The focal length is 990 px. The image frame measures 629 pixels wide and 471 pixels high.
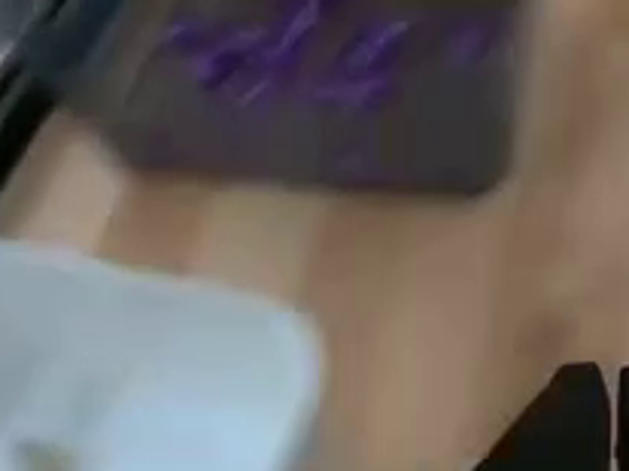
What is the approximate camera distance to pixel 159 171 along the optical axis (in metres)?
0.425

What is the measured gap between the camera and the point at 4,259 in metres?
0.316

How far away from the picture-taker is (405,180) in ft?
1.257

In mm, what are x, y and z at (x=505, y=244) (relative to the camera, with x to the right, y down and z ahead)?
(73, 3, 368)

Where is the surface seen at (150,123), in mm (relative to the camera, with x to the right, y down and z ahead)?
(-60, -43, 397)

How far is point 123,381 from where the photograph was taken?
36.5cm

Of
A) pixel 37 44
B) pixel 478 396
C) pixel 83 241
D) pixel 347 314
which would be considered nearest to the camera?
pixel 478 396

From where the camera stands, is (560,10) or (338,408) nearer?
(338,408)

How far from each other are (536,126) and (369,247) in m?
0.086

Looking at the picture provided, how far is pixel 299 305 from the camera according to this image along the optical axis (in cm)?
37.6

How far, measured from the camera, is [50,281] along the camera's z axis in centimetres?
31.6

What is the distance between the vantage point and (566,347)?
1.107 ft

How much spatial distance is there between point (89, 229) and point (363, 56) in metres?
0.134

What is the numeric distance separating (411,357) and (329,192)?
8.4cm

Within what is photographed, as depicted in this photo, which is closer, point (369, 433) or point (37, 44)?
point (369, 433)

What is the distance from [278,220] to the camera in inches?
15.81

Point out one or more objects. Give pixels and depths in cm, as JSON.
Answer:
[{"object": "grey bin", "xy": [314, 65], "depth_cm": 43.8}]

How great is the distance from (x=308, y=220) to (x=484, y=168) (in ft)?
0.242
